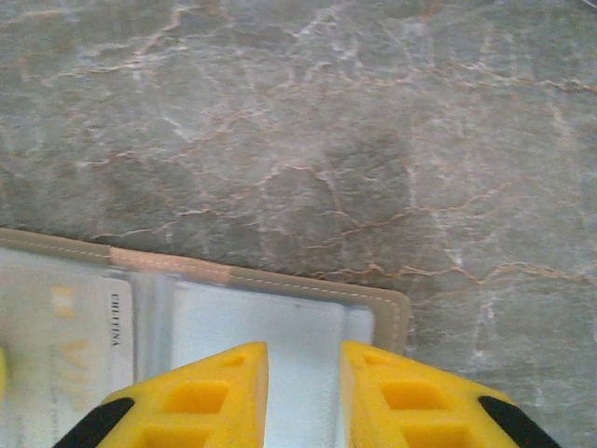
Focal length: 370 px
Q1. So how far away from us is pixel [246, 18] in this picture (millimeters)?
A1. About 113 mm.

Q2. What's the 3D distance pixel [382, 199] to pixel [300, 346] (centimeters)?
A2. About 5.5 cm.

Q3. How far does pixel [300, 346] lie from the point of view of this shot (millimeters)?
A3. About 121 mm.

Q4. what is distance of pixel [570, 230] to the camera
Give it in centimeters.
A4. About 10.7 cm.

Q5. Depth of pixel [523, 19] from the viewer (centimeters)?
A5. About 10.2 cm.

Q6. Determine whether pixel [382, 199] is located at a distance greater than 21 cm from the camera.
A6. No.

